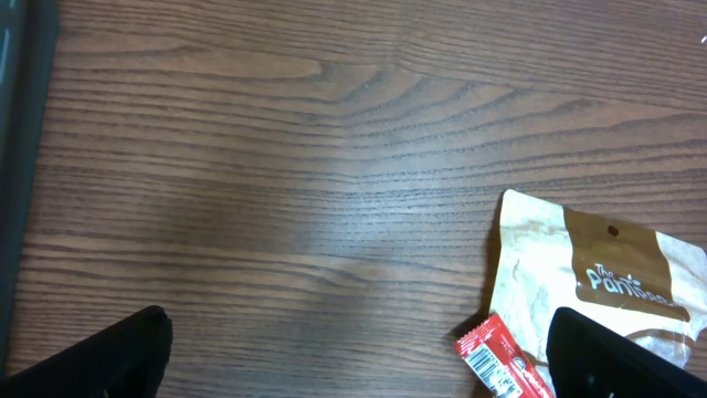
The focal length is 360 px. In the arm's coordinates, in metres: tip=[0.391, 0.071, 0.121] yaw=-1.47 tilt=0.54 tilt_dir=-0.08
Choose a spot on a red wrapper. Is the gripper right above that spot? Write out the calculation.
Red wrapper: pixel (489, 349)
Where the gripper would land: (331, 270)
Error right in the image ≈ 0.094 m
Error up in the image ≈ -0.046 m
Image right, in the arm's axes = (cos(yaw), sin(yaw)) = (cos(-1.47), sin(-1.47)) = (0.101, -0.995)
Image up, in the arm's axes = (-sin(yaw), cos(yaw)) = (0.995, 0.101)
Move = error right × image right + error up × image up = 0.094 × (0.101, -0.995) + (-0.046) × (0.995, 0.101) = (-0.036, -0.098) m
Goal = tip + move = (0.391, 0.071) + (-0.036, -0.098) = (0.355, -0.027) m
Distance to move = √((-0.036)² + (-0.098)²) = 0.104 m
Lined up (within 0.02 m)? 0.104 ≥ 0.02, so no
